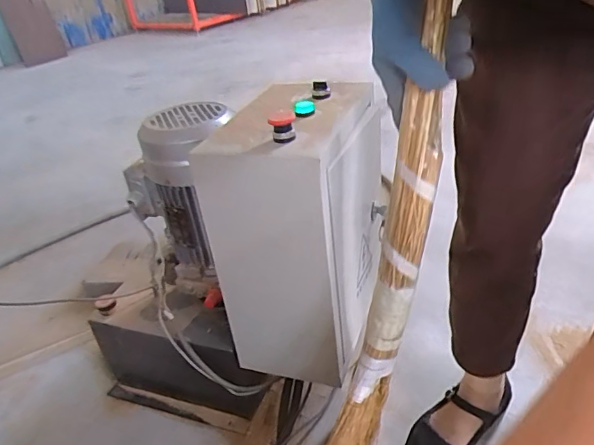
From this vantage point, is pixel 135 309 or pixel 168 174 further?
pixel 135 309

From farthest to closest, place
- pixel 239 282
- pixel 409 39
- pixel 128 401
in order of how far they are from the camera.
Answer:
pixel 128 401, pixel 239 282, pixel 409 39

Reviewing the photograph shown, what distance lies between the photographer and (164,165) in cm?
75.8

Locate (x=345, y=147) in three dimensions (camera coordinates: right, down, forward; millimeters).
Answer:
(66, -103, 653)

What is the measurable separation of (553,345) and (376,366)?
0.548m

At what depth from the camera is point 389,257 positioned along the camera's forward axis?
0.558 metres

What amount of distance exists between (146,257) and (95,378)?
39.7 centimetres

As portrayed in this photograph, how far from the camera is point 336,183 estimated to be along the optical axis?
0.626m

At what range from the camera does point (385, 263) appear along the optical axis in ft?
1.855

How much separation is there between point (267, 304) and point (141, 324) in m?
0.335

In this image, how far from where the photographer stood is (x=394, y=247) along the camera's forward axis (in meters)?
0.549

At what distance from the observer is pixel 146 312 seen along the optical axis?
3.100 ft

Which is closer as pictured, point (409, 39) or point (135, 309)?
point (409, 39)

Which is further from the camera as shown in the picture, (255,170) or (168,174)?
(168,174)

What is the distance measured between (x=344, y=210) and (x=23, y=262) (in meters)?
1.291

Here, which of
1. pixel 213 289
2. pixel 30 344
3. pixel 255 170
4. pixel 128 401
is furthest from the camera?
pixel 30 344

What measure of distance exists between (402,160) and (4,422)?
101.2 cm

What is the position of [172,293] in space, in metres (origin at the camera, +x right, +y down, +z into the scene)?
(-0.243, 0.138, 0.937)

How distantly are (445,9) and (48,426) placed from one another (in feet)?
3.461

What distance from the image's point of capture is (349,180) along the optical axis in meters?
0.681

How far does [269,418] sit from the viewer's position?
919 mm

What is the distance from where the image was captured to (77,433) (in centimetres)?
96.2

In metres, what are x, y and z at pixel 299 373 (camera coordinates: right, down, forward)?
(0.004, 0.246, 0.781)
